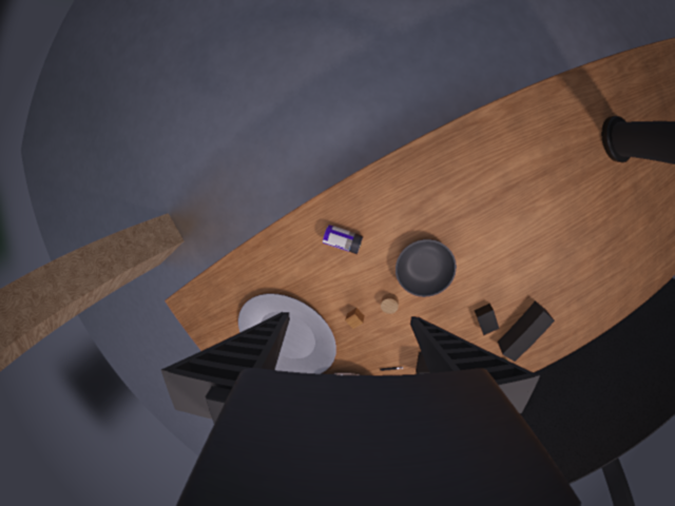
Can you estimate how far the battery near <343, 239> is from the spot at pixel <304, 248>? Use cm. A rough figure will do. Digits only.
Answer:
9
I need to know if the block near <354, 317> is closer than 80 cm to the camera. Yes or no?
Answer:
yes
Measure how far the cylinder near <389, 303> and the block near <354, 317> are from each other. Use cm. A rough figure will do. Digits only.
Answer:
7
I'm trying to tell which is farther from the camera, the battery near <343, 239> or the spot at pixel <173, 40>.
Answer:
spot at pixel <173, 40>
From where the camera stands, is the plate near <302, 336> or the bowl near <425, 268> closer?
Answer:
bowl
